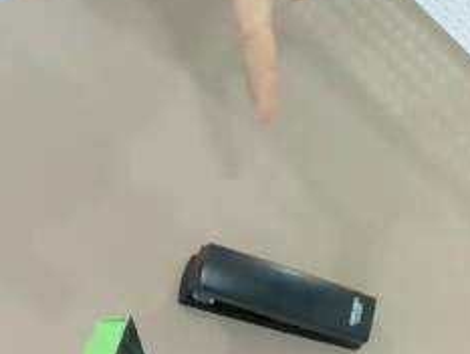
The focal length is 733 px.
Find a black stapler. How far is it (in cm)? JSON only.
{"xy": [279, 296], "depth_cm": 41.3}
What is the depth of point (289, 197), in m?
0.491
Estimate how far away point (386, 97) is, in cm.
53.3
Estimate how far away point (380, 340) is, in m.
0.459
